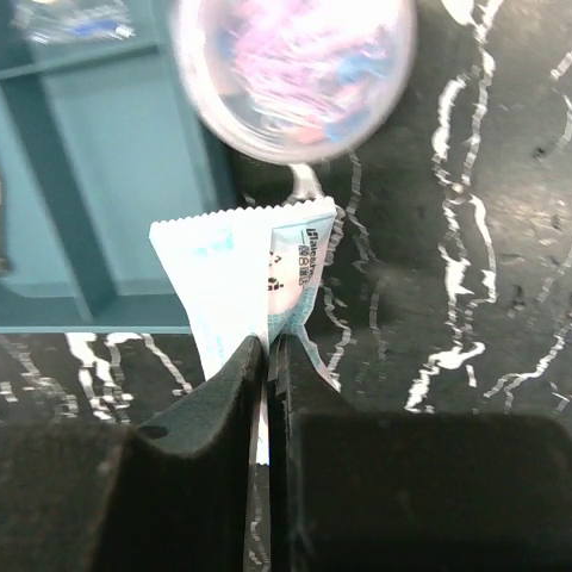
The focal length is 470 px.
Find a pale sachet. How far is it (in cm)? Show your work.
Position in the image: (257, 280)
Opposite edges: (240, 209), (264, 348)
Size in pixels = √((264 - 240)² + (348 - 209)²) = 141 px
Real size ≈ 4.4 cm
Distance from the camera = focal length × real size / size in pixels = 470 × 4.4 / 141 = 14.7 cm
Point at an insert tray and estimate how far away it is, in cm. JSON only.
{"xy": [103, 155], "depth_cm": 20.0}
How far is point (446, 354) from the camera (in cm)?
20.2
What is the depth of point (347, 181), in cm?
17.8
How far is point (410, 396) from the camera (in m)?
0.22
